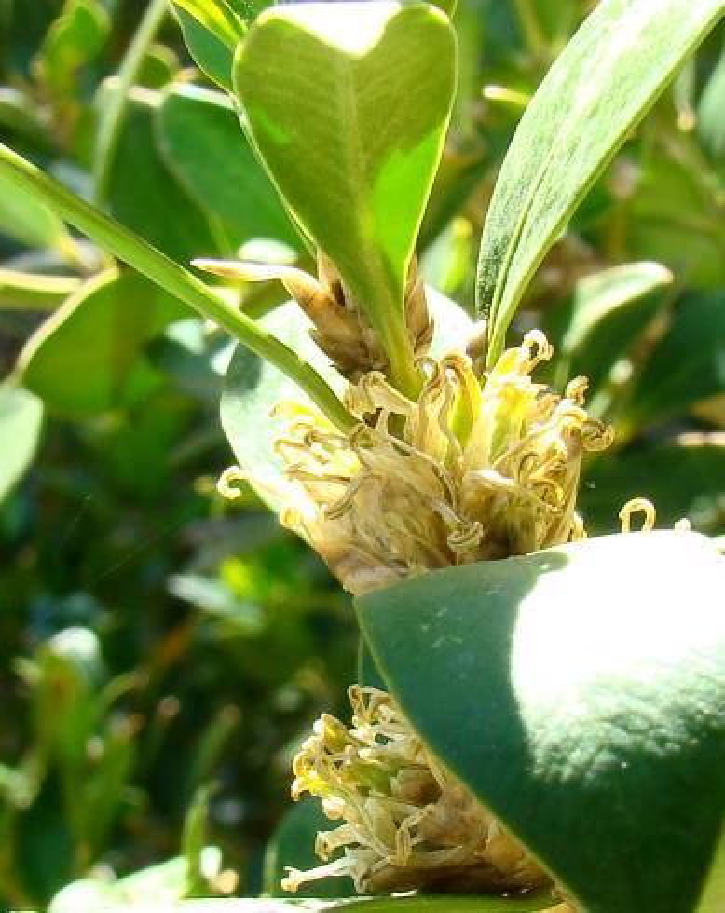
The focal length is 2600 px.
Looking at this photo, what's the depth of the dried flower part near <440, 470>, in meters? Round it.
Close to 0.09 meters.
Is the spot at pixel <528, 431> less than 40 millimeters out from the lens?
no
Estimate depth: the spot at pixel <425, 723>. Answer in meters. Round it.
Around 0.08 meters.
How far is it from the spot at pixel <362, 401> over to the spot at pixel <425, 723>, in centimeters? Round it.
Approximately 2 centimeters.
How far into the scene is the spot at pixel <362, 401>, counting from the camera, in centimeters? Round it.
About 9 centimeters.
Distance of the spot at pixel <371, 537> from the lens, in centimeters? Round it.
Looks like 9 centimeters.
